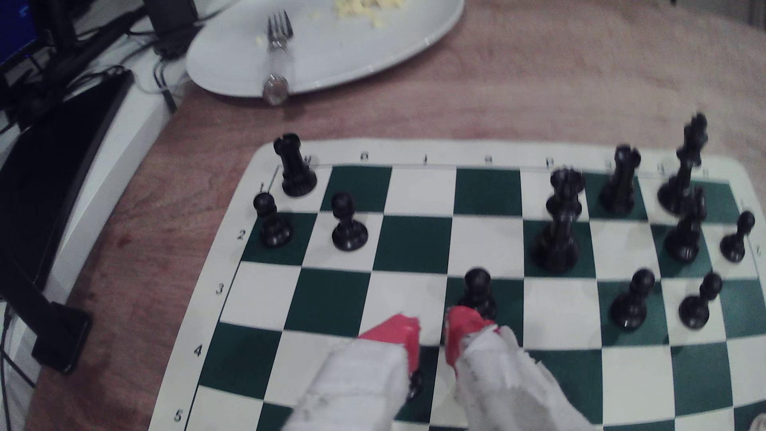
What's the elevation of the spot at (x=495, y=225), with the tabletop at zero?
0.0 cm
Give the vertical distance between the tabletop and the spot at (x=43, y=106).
2.1 cm
